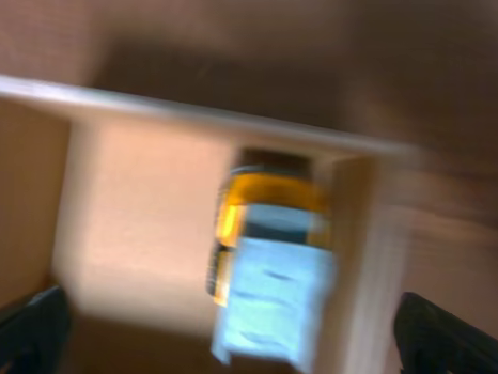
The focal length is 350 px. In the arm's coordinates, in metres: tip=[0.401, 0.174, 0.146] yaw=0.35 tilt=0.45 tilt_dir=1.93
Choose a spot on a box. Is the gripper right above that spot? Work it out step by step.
Box: pixel (81, 172)
Going straight down, the gripper lands at: (228, 262)
Error right in the image: about -0.106 m
Error up in the image: about 0.050 m
Image right, in the arm's axes = (cos(yaw), sin(yaw)) = (cos(0.35), sin(0.35)) = (0.939, 0.343)
Image up, in the arm's axes = (-sin(yaw), cos(yaw)) = (-0.343, 0.939)
Move = error right * image right + error up * image up = -0.106 * (0.939, 0.343) + 0.050 * (-0.343, 0.939) = (-0.117, 0.011) m
New position = tip + move = (0.401, 0.174) + (-0.117, 0.011) = (0.284, 0.185) m
Length of the move = sqrt((-0.117)^2 + 0.011^2) = 0.118 m
Lined up (within 0.02 m)? 0.118 >= 0.02, so no
